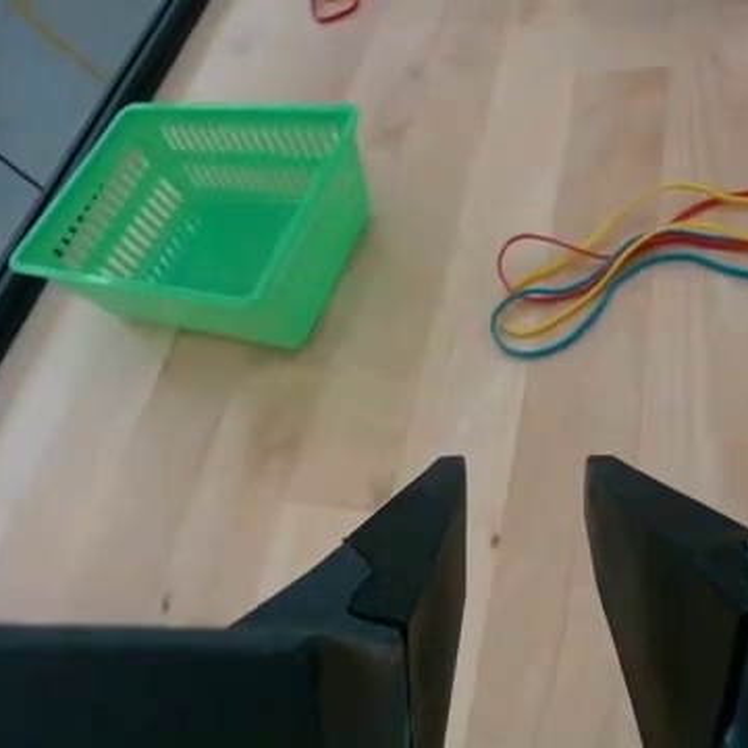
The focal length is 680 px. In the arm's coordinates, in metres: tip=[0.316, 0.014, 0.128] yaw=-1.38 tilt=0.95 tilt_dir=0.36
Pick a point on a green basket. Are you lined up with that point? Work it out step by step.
Green basket: pixel (198, 217)
Going straight down, the gripper lands at: (593, 660)
Error right in the picture ≈ -0.199 m
Error up in the picture ≈ 0.247 m
Picture right, in the arm's axes = (cos(yaw), sin(yaw)) = (cos(-1.38), sin(-1.38)) = (0.190, -0.982)
Picture up, in the arm's axes = (-sin(yaw), cos(yaw)) = (0.982, 0.190)
Move = error right × picture right + error up × picture up = -0.199 × (0.190, -0.982) + 0.247 × (0.982, 0.190) = (0.205, 0.242) m
New position = tip + move = (0.316, 0.014) + (0.205, 0.242) = (0.521, 0.256) m
Length of the move = √(0.205² + 0.242²) = 0.317 m
Lined up (within 0.02 m)? 0.317 ≥ 0.02, so no
